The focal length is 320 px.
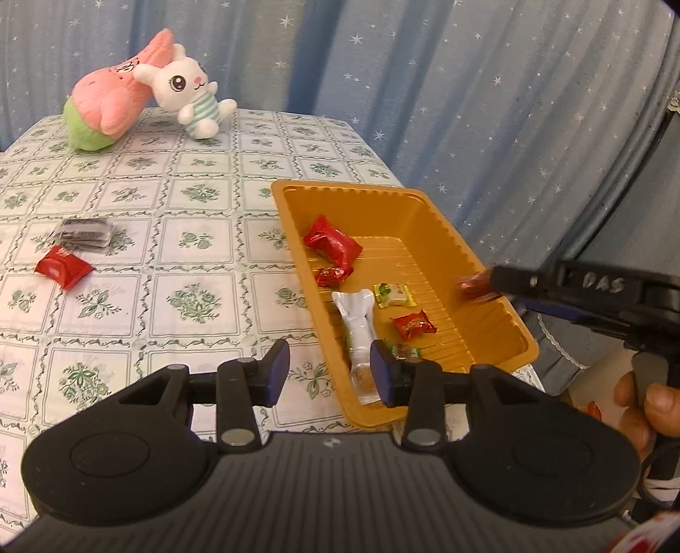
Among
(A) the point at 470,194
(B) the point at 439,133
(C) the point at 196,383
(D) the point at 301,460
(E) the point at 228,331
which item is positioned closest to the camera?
(D) the point at 301,460

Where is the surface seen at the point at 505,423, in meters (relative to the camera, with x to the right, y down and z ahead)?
(0.040, 0.035, 0.059)

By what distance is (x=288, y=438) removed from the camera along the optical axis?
6.0 centimetres

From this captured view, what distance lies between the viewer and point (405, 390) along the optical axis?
0.093 m

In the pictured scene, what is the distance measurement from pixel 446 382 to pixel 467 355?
0.264 m

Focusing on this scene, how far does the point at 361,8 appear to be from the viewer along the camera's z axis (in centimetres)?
56.4

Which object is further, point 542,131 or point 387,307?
point 542,131

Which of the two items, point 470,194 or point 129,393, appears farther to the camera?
point 470,194

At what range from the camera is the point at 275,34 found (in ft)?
1.799

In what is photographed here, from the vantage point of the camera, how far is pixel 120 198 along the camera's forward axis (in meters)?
0.341

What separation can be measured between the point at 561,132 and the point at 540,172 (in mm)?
170

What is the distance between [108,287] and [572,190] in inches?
49.91

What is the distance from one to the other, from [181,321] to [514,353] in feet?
1.059

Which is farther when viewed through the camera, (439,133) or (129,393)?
(439,133)

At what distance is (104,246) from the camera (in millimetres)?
285

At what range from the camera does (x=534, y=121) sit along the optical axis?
78.4 cm

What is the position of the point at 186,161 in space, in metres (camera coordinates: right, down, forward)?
(-0.222, -0.165, 0.433)

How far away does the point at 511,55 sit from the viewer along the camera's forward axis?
23.13 inches

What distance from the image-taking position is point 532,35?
523 mm

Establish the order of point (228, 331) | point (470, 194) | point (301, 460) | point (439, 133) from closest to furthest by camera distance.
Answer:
1. point (301, 460)
2. point (228, 331)
3. point (439, 133)
4. point (470, 194)

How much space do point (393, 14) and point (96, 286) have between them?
0.782 m

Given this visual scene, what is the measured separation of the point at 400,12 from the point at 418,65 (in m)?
0.172

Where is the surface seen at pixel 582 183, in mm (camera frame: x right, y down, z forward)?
(880, -300, 827)
